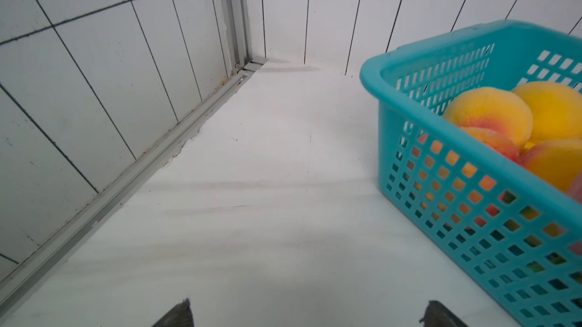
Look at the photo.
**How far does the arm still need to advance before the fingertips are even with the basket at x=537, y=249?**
2.9 cm

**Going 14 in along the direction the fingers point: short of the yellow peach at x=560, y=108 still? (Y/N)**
N

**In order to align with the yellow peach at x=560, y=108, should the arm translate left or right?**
right

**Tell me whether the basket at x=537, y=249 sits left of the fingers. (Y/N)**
N

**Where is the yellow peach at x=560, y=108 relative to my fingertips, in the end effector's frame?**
right 22.5 cm, up 5.1 cm, forward 14.5 cm

